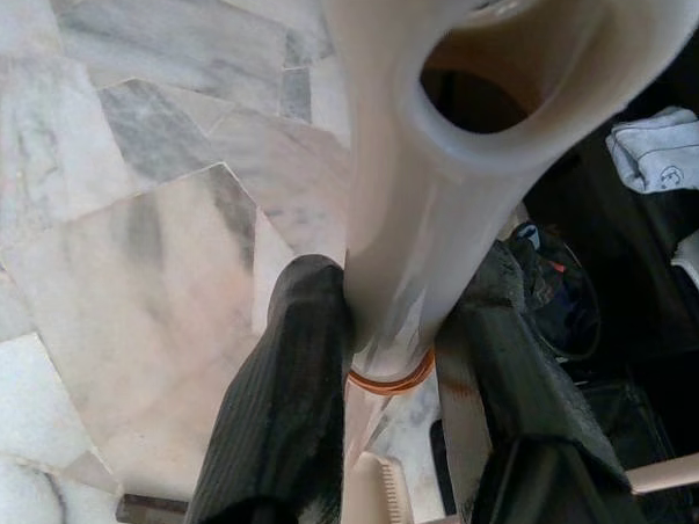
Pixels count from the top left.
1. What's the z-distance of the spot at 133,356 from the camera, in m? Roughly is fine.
About 0.70m from the camera.
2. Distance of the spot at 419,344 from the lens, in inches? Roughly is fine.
The depth is 3in.
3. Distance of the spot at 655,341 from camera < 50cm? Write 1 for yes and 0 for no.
0
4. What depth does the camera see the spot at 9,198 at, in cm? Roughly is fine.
The camera is 69cm from the spot at 9,198.
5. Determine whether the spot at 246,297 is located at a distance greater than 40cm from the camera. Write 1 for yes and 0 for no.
1
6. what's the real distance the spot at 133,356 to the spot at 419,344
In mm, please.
roughly 704mm
